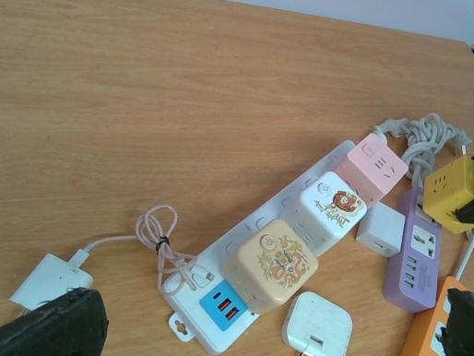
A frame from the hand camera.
> Starting your eye at the purple power strip in the image and moving it to the beige cube at [274, 263], does your gaze move right or left?
left
> If the beige cube at [274, 263] slides left in the image, does the sideways gap between it and the purple power strip get smaller?
no
> If this photo were mirrored left-to-right, would the white plug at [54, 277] then appear to the right of the white adapter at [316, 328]?
yes
> If the white adapter tows the yellow socket cube at [460, 181] behind it, which way is the pair heading in the image, right or left?
left
> In a left-right mirrored copy of the photo, which side of the yellow socket cube at [460, 181] is the white plug on, left or right?
right
